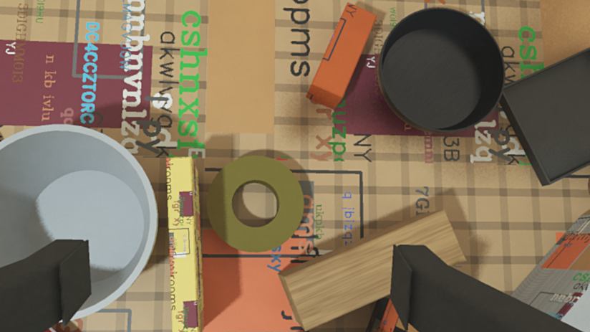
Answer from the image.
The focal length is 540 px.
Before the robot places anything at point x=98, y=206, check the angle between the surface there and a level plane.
0°
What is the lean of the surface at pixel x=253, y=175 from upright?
90°
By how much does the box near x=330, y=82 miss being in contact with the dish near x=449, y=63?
0.5 inches
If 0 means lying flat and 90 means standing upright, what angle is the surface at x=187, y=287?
0°
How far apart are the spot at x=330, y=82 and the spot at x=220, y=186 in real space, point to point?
4.0 inches
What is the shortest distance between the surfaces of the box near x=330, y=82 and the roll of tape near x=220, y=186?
2.2 inches
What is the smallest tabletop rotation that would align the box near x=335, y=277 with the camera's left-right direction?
22°
